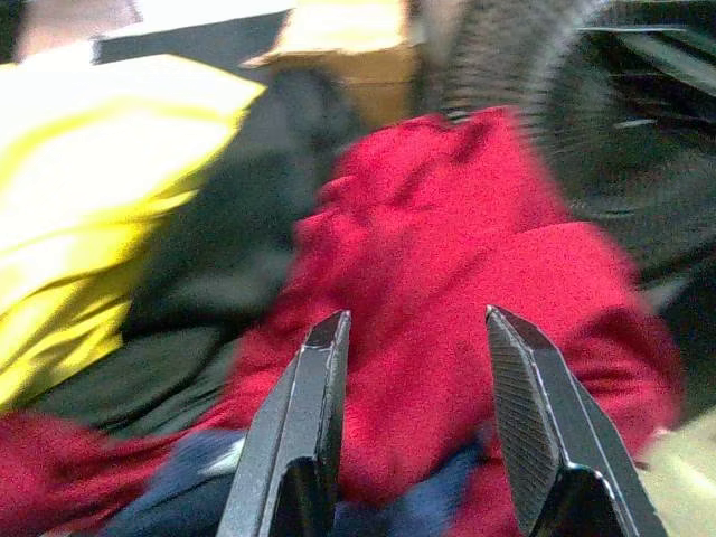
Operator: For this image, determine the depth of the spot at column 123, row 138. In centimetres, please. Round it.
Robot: approx. 16 cm
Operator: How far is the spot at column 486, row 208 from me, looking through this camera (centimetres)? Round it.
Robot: approx. 15 cm
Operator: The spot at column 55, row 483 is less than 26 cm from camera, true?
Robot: yep
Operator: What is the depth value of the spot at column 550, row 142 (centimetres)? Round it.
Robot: approx. 34 cm
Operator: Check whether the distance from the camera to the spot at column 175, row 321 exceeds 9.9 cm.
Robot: yep
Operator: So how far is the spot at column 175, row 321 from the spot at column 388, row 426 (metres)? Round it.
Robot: approx. 0.10 m
